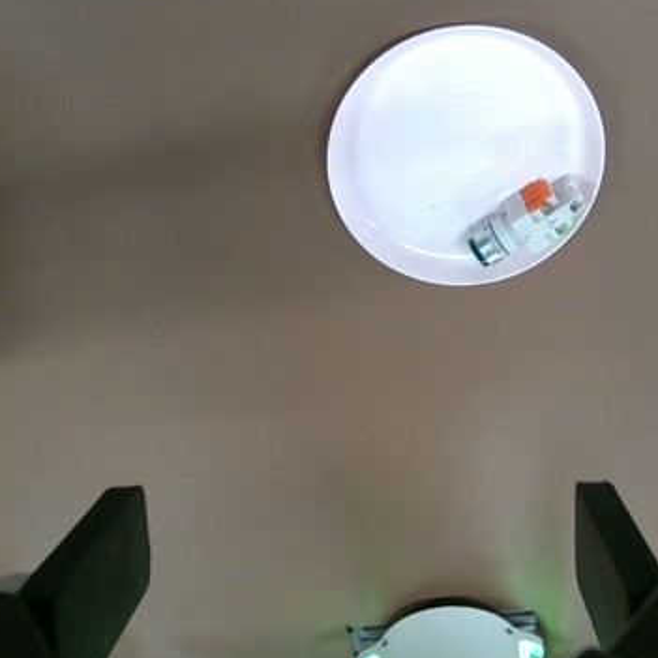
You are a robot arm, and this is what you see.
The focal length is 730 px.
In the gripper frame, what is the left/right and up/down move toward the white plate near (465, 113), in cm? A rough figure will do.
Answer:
Move 5cm right and 10cm up.
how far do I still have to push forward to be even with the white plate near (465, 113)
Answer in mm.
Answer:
Looks like 332mm.
